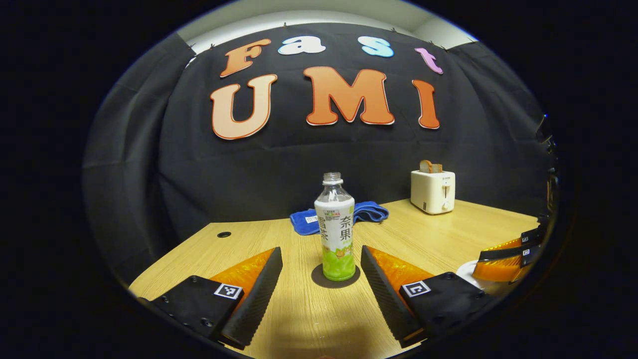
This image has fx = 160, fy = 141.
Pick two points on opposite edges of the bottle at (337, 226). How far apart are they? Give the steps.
True size ~ 4.6 cm
Edges: (319, 226), (352, 226)
Size in pixels = 352 - 319 = 33 px
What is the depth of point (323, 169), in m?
0.572
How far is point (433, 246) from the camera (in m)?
0.267
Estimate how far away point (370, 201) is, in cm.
62.9
